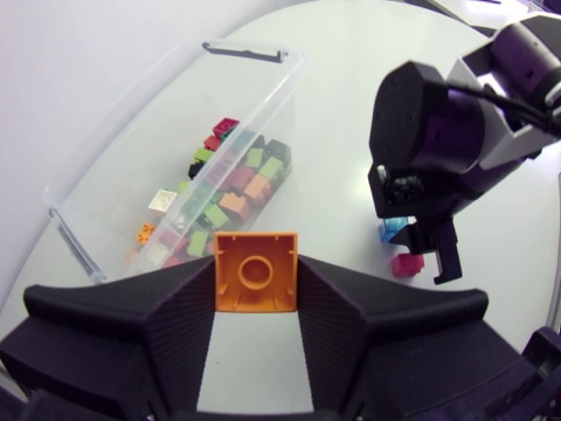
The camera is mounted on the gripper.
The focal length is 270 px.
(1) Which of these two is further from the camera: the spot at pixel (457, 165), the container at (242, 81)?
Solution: I think the container at (242, 81).
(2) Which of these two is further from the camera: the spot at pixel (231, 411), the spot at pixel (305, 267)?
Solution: I think the spot at pixel (231, 411).
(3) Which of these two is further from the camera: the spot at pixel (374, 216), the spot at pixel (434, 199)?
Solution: I think the spot at pixel (374, 216).
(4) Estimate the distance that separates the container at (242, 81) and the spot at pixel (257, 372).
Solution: approx 36.2 cm
